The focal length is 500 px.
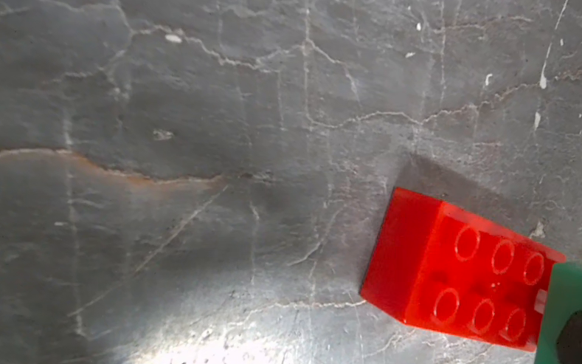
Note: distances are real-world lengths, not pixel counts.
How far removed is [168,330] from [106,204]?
31 millimetres

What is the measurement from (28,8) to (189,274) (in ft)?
0.20

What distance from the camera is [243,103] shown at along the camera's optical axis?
11.5 centimetres

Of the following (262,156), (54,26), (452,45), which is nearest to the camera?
(54,26)

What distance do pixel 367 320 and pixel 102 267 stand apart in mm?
77

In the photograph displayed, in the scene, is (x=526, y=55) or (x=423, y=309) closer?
(x=423, y=309)

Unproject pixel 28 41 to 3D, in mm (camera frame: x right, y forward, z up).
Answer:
(-48, 92, 24)

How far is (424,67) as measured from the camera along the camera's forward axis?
0.14 m

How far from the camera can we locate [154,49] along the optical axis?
103mm

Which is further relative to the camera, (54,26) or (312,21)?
(312,21)

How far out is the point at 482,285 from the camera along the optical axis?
0.14 m

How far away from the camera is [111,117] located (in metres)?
0.10

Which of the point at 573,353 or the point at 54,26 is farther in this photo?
the point at 573,353

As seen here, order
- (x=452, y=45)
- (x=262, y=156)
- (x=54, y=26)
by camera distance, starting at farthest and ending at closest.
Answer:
1. (x=452, y=45)
2. (x=262, y=156)
3. (x=54, y=26)

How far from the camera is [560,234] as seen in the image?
0.19m

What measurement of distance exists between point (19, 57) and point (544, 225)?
17.4cm

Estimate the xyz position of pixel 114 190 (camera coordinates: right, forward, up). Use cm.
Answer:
(-3.6, 10.4, -0.2)

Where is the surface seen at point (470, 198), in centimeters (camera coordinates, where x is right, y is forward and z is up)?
(5.8, 15.9, -0.5)

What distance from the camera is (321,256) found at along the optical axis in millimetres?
133

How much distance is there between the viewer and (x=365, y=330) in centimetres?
14.5

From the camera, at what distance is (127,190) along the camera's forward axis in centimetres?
10.5

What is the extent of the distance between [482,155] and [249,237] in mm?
84

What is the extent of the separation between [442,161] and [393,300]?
4.4 cm
